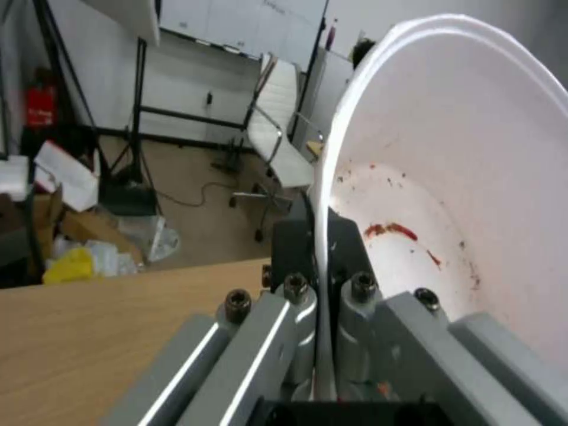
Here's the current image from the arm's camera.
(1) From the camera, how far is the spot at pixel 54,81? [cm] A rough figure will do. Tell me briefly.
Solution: The camera is separated from the spot at pixel 54,81 by 209 centimetres.
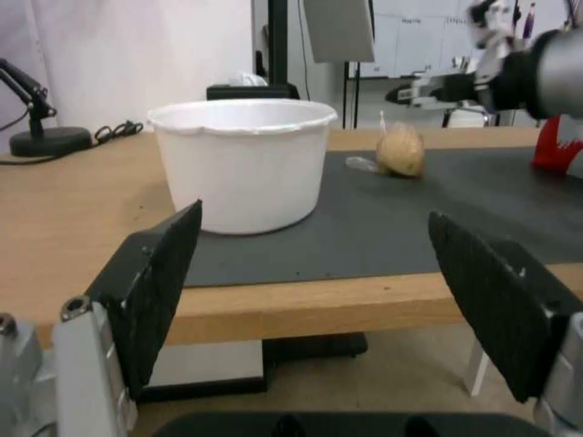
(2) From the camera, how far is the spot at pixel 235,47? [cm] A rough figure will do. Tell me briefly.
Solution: The camera is separated from the spot at pixel 235,47 by 79 centimetres.
